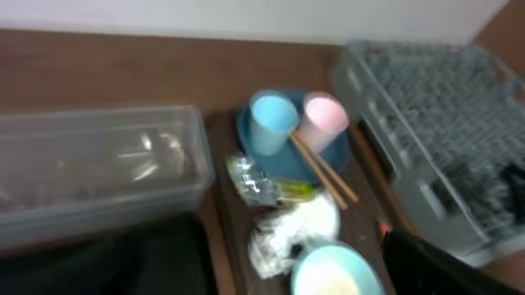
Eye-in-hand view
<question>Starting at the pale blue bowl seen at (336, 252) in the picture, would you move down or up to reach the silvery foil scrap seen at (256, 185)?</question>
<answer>up</answer>
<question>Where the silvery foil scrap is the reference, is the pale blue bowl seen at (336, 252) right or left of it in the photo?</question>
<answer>right</answer>
